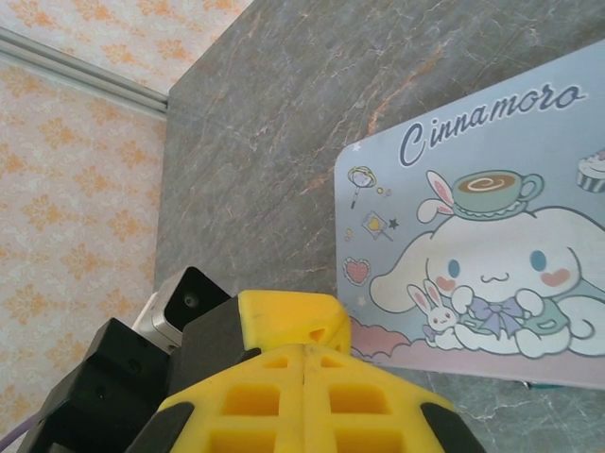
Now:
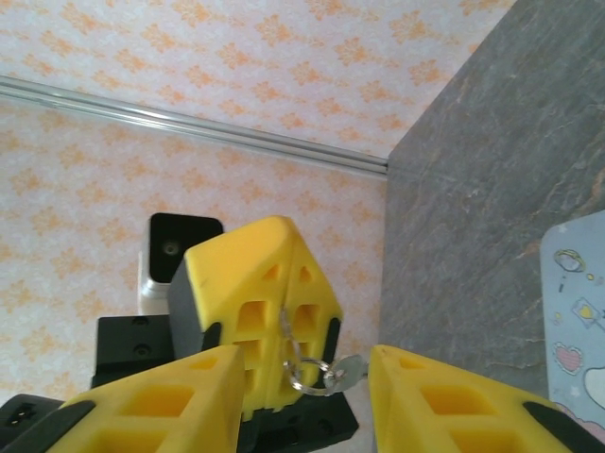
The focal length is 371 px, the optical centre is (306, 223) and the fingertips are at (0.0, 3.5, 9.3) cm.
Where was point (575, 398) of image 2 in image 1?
[361, 307]
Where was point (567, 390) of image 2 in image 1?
[355, 301]
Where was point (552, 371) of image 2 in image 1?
[342, 286]
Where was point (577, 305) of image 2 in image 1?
[367, 219]
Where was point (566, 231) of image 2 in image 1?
[360, 149]
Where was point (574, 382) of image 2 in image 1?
[361, 293]
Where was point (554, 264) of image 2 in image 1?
[347, 182]
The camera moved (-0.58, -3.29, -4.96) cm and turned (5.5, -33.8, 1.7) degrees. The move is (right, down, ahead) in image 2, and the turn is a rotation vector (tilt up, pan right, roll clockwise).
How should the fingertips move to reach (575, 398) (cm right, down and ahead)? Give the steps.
Match in image 1: (361, 307)
Lens distortion: small
Without the rotation = (361, 307) rotated by (-5.5, 33.8, -1.7) degrees = (655, 377)
Shift in x = 655 − 575 = 80 px
Pixels from centre = 655 − 306 = 349 px
Depth = (focal length × move right − pixels from centre × move ahead) / shift = (371 × (-0.58) − 349 × (-4.96)) / 80 = (-215.18 − (-1731.04)) / 80 = 1515.86 / 80 = 18.9 cm
Right of the camera ≈ 13.9 cm
Down from the camera ≈ 9.1 cm
From the fingertips = (right, down, depth) − fingertips = (13.9, 9.1, 18.9) − (0.0, 3.5, 9.3) = (13.9, 5.6, 9.6) cm
Between the fingers? no
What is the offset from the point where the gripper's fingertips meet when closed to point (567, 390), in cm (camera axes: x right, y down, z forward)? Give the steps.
Match in image 1: (355, 301)
Lens distortion: small
Without the rotation = (355, 301) rotated by (-5.5, 33.8, -1.7) degrees = (643, 367)
Shift in x = 643 − 567 = 76 px
Pixels from centre = 643 − 306 = 337 px
Depth = (focal length × move right − pixels from centre × move ahead) / shift = (371 × (-0.58) − 337 × (-4.96)) / 76 = (-215.18 − (-1671.52)) / 76 = 1456.34 / 76 = 19.2 cm
Right of the camera ≈ 13.7 cm
Down from the camera ≈ 8.8 cm
From the fingertips = (right, down, depth) − fingertips = (13.7, 8.8, 19.2) − (0.0, 3.5, 9.3) = (13.7, 5.3, 9.9) cm
Between the fingers? no
